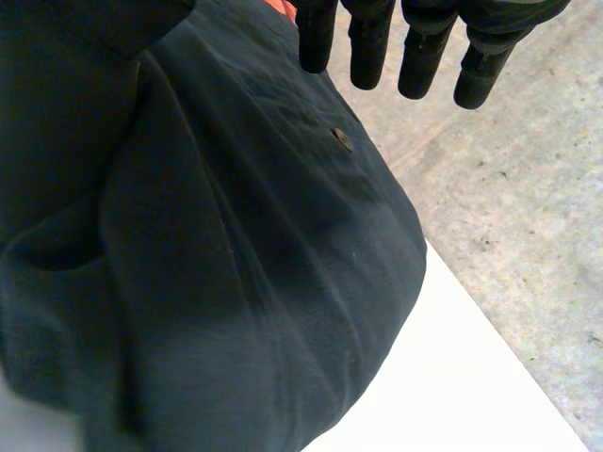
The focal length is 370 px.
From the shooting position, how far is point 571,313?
1.854ft

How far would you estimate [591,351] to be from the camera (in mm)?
552

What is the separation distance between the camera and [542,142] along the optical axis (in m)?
0.59

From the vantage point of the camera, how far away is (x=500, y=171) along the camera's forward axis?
619 mm

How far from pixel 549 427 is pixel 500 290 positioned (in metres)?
0.21

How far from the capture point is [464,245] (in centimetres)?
64.2

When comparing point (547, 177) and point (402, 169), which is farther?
point (402, 169)

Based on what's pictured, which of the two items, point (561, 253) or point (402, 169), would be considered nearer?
point (561, 253)

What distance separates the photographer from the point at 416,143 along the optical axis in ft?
2.25

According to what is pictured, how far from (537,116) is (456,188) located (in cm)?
16.7

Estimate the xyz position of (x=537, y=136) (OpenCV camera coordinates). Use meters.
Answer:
(0.387, -0.141, 0.595)

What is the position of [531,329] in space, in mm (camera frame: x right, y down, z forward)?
(375, 170, 590)

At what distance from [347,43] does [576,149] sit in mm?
459

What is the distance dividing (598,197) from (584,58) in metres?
0.22

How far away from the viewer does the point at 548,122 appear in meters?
0.59

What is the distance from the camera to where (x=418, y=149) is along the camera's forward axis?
2.251 feet

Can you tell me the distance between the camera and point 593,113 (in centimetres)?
56.1

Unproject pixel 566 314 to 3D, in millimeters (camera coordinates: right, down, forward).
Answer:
(415, 141, 568)

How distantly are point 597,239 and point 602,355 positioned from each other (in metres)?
0.17

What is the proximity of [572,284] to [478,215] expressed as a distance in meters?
0.17
